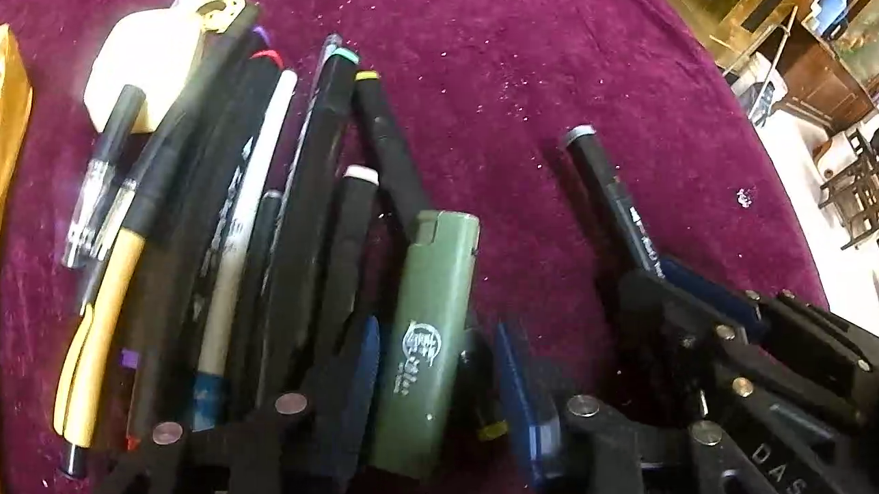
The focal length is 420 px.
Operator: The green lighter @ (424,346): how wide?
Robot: 0.8 inches
